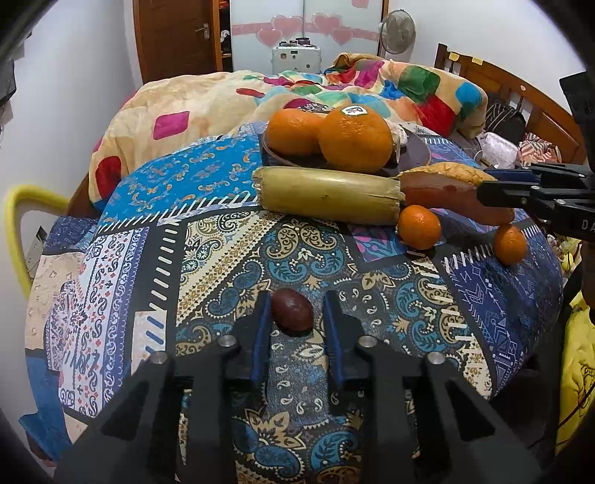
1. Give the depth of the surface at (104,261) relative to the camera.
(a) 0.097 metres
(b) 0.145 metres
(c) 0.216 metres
b
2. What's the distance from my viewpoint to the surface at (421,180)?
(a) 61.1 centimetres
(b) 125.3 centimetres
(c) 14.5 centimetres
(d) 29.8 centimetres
c
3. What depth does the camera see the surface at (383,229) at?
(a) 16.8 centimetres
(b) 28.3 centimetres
a
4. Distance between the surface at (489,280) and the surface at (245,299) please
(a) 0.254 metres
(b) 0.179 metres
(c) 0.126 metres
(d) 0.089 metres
b
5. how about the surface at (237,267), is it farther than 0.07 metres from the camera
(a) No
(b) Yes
b
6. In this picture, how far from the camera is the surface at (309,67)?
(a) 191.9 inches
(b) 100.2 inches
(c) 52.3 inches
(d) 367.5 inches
c
